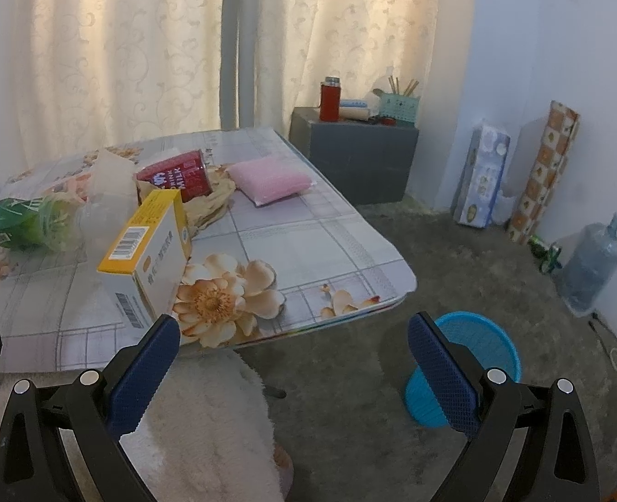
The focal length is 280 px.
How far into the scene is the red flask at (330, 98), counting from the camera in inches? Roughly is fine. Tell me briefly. About 38 inches from the camera.
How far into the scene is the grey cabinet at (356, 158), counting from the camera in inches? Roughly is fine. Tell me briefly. About 44 inches from the camera.
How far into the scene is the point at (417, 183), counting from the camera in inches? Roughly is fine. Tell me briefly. About 54 inches from the camera.
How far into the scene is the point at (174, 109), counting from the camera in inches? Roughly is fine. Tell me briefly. About 36 inches from the camera.
